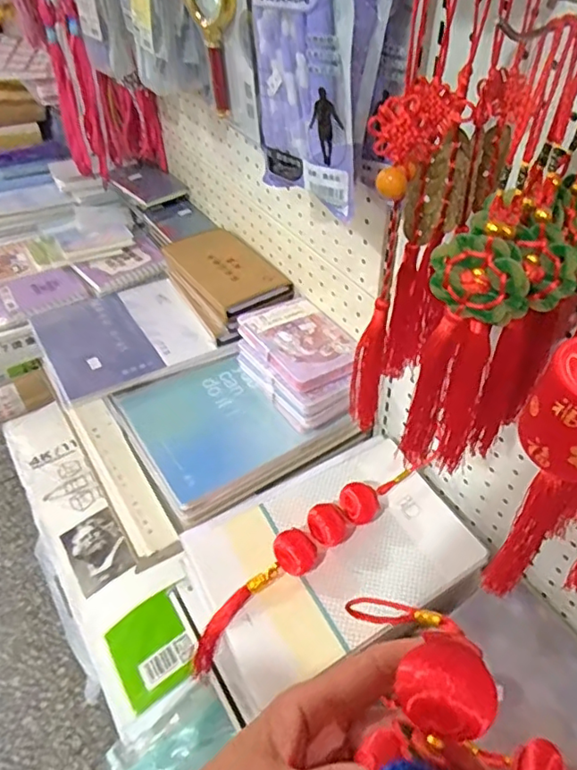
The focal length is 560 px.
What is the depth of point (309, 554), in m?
0.548
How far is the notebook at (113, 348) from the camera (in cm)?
75.6
